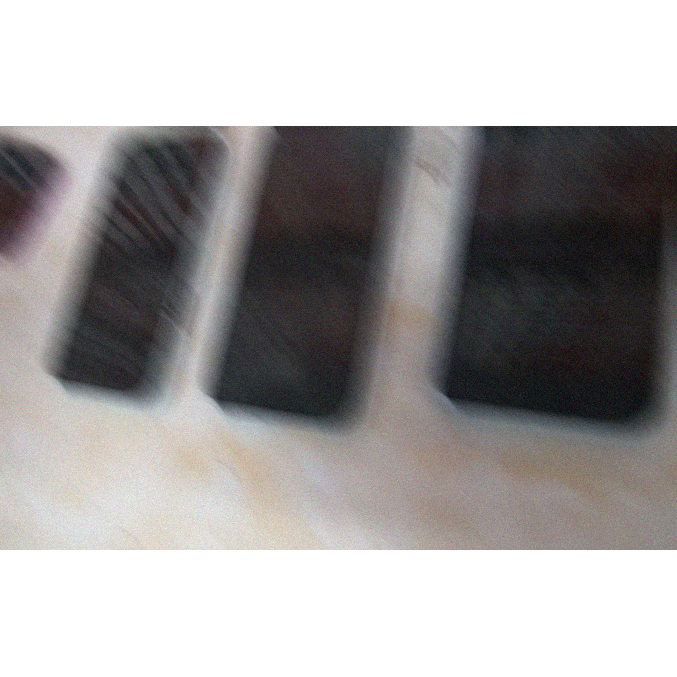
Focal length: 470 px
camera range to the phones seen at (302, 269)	0.224 m
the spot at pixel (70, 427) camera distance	0.222 m
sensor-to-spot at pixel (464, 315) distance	0.205 m
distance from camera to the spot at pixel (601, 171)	0.219 m
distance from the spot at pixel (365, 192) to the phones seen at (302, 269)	0.043 m
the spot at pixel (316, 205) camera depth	0.235 m
